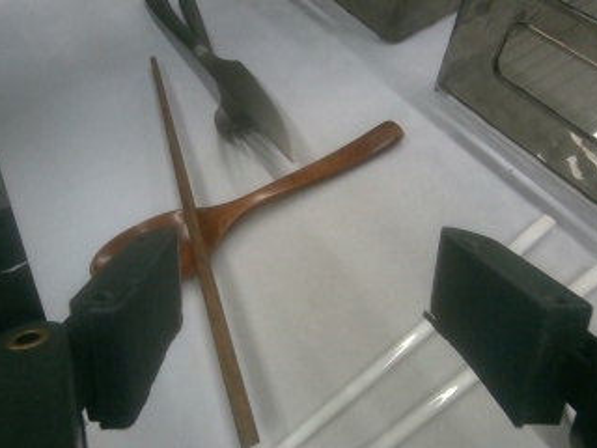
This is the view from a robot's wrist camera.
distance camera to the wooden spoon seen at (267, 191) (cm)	21.4
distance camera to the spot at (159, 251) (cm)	8.5
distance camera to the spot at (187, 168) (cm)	23.8
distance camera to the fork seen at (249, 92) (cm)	24.3
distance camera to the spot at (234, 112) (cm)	24.9
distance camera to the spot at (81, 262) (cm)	20.9
